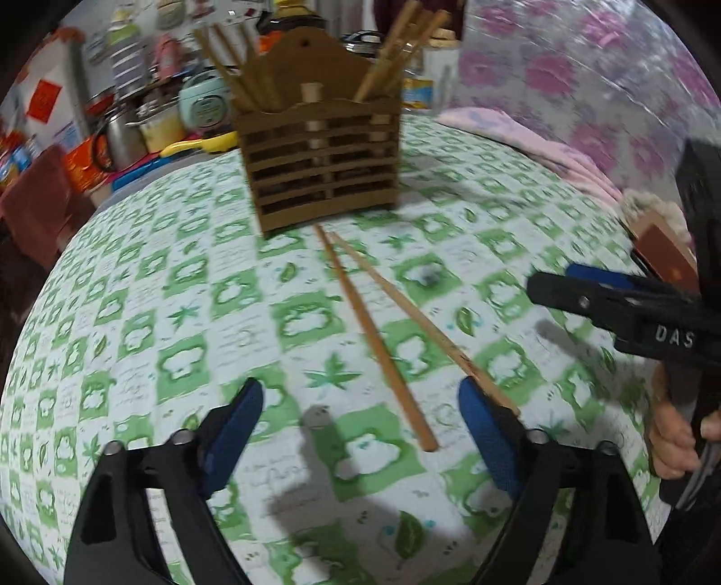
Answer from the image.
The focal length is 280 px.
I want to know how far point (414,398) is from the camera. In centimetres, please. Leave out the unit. 14.2
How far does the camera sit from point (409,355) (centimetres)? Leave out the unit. 16.1
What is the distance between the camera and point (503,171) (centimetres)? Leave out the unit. 35.5
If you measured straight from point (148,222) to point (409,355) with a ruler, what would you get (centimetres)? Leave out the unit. 38.2
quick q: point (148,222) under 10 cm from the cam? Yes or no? No.
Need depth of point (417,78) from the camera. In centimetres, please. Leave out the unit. 53.7
